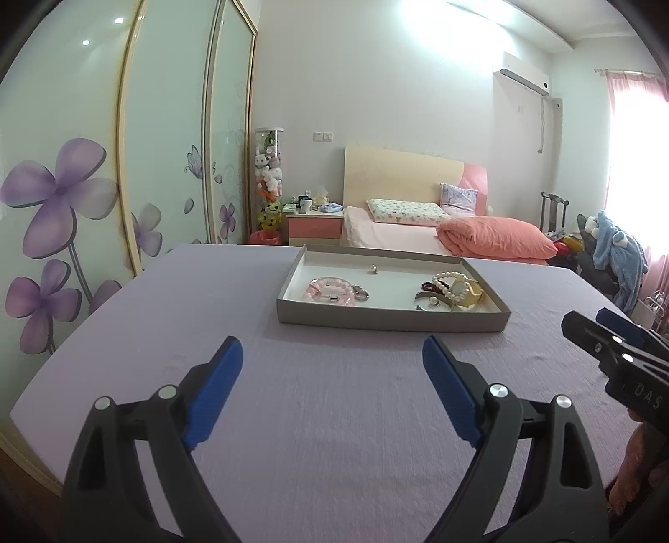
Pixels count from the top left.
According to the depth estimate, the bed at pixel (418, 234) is 1.74 m from the camera.
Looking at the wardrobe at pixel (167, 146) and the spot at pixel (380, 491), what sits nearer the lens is the spot at pixel (380, 491).
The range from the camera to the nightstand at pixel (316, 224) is 2.07 m.
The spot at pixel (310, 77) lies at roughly 1.83 m from the camera.
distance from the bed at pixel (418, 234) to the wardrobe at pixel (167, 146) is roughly 1.64 m
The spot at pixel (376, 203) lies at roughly 2.07 m from the camera.
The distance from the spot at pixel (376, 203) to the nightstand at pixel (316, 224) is 0.53 m.
